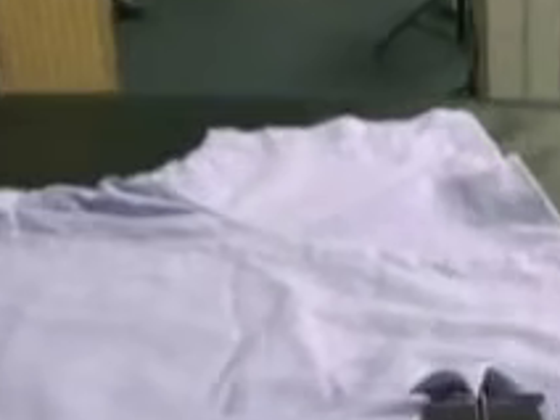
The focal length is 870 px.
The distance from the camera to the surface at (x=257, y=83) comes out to 310.6 cm.
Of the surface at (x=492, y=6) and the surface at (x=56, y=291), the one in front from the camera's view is the surface at (x=56, y=291).
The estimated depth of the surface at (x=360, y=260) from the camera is 35.9 cm.
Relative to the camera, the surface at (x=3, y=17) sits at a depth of 245.7 cm.
